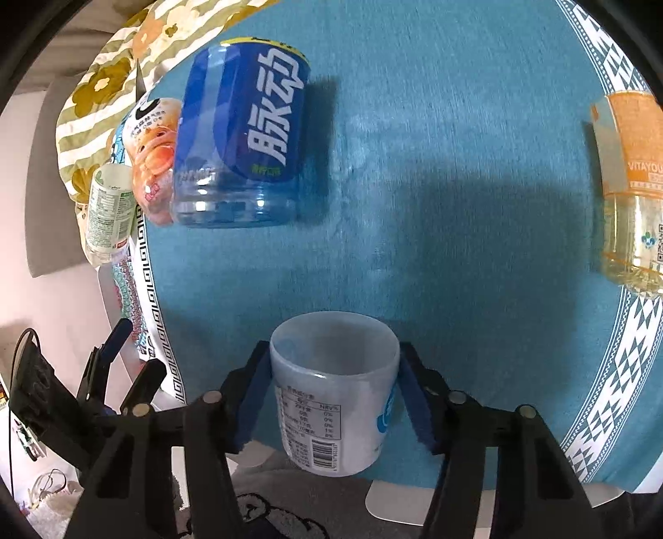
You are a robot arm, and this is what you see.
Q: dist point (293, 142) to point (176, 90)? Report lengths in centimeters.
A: 19 cm
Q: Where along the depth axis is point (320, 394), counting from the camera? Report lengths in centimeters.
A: 9 cm
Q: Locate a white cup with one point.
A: (336, 398)
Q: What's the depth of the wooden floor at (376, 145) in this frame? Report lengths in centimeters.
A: Can't see any wooden floor
